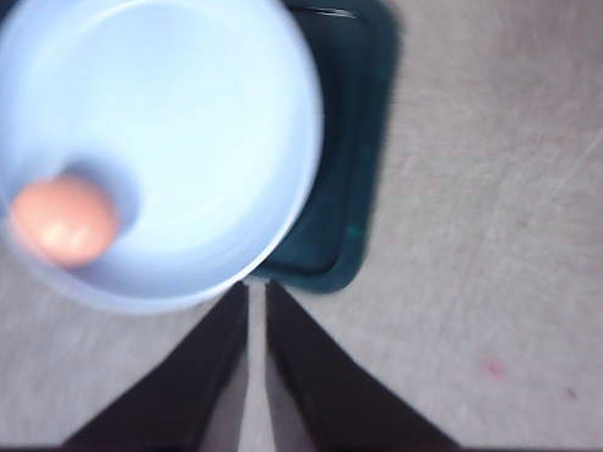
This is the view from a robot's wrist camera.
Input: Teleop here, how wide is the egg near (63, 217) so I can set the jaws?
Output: It measures about 0.053 m.
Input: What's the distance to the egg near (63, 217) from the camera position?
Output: Maybe 0.294 m.
